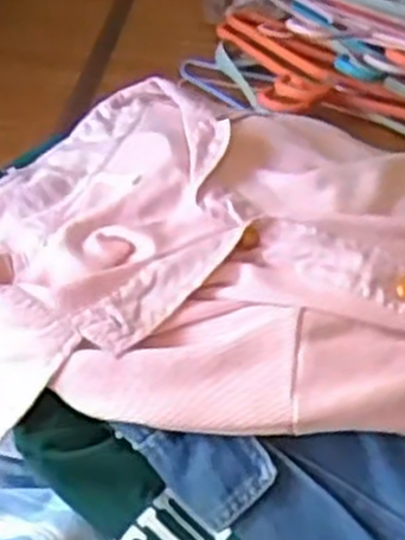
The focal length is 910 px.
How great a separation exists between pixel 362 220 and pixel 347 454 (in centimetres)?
15.4

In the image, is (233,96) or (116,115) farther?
(233,96)

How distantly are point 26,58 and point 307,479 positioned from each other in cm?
80.3

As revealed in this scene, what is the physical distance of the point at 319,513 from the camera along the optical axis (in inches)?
22.02

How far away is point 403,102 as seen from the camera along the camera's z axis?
1036 mm

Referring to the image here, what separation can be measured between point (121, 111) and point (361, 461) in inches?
13.58

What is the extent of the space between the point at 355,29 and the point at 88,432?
2.149ft

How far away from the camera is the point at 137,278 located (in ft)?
1.94

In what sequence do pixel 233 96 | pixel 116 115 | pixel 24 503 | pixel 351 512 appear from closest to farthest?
pixel 351 512
pixel 24 503
pixel 116 115
pixel 233 96

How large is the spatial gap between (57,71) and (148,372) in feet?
2.35

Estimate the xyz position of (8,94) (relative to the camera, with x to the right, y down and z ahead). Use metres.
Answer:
(-0.249, -0.226, 1.139)

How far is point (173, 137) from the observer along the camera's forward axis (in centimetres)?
69.8

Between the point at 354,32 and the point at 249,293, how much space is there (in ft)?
1.81

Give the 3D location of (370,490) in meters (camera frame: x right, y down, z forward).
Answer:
(0.099, 0.131, 0.570)

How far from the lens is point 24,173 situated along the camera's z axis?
70.1cm

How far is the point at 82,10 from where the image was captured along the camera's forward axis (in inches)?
50.32

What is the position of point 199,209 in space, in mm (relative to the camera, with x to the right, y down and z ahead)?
(-2, -43, 640)

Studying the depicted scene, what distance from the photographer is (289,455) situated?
56.8cm

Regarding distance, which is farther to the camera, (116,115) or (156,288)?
(116,115)

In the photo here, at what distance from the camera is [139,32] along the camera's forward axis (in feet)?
3.84

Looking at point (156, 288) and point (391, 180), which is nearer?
point (156, 288)

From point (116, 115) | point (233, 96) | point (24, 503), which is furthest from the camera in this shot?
point (233, 96)

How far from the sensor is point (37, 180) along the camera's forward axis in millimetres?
689
